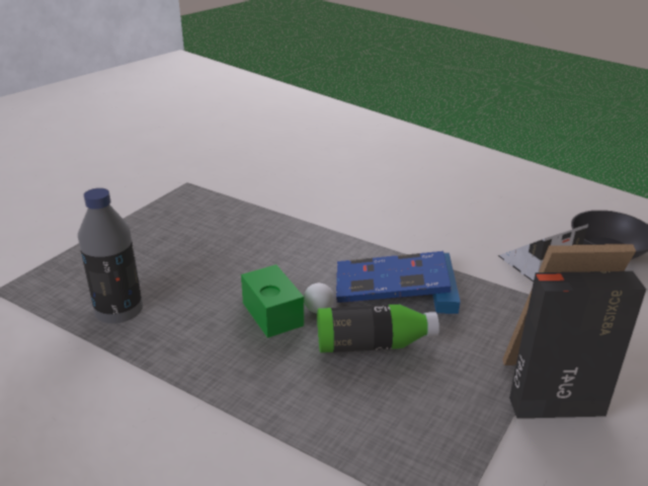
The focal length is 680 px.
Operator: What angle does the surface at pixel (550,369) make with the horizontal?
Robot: Approximately 90 deg.
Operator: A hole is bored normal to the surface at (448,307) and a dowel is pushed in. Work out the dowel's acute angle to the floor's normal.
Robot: Approximately 89 deg.
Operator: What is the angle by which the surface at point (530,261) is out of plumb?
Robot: Approximately 0 deg.
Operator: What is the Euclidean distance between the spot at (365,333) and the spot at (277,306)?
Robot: Approximately 11.4 cm.
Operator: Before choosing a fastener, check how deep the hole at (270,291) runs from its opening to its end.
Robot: Approximately 0.5 cm.
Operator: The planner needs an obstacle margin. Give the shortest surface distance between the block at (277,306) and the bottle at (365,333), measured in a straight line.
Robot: Approximately 2.2 cm.
